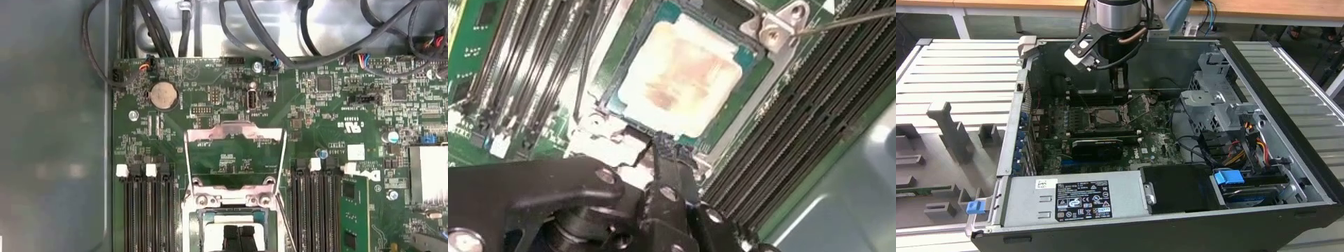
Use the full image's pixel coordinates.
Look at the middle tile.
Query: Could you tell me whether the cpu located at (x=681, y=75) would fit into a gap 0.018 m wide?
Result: Nope.
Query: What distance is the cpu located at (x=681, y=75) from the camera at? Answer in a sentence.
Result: The depth of the cpu located at (x=681, y=75) is 17.8 cm.
